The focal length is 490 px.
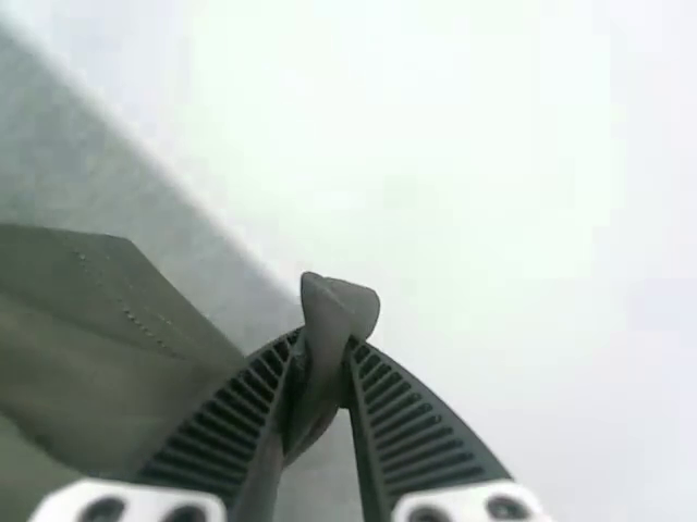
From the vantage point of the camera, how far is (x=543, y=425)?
45.4 centimetres

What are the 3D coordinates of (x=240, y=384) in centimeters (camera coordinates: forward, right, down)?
(10.6, -2.6, 2.7)

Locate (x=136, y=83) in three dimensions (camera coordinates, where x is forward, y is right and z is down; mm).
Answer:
(354, -160, -128)

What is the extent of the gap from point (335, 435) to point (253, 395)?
332 millimetres

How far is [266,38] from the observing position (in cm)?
32.9

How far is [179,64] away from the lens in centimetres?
34.5

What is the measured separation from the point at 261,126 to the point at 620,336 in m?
0.317

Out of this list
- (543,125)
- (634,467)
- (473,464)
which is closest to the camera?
(473,464)

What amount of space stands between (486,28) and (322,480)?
1.126 feet

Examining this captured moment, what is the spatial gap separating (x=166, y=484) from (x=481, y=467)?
5.2 cm

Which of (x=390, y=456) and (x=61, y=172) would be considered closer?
(x=390, y=456)

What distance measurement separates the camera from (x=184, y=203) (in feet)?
1.309

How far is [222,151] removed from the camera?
371mm

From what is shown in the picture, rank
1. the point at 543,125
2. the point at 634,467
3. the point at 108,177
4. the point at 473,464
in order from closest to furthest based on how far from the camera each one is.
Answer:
the point at 473,464
the point at 543,125
the point at 108,177
the point at 634,467

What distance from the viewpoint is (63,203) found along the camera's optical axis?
0.333 meters

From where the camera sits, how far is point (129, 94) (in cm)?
36.0

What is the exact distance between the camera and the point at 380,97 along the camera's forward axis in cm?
33.1

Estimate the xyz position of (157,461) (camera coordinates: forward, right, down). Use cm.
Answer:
(8.3, -3.4, 3.4)

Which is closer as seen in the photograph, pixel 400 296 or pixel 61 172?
pixel 61 172

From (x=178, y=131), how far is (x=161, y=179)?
0.148 feet

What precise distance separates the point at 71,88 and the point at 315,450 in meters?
0.332

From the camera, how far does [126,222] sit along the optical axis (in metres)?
0.359

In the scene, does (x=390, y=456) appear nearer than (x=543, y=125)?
Yes
